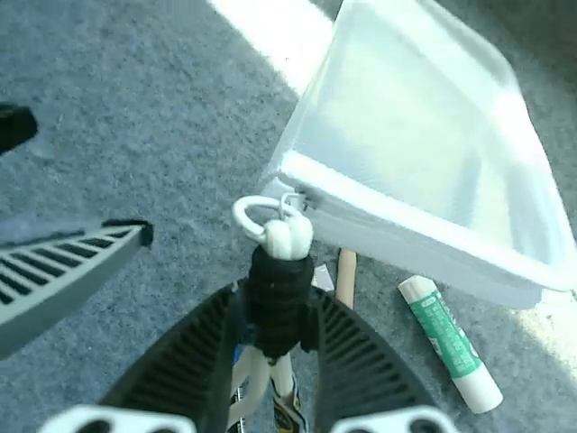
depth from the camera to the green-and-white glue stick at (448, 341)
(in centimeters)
22.8 centimeters

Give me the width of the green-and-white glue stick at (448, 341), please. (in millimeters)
19 millimeters

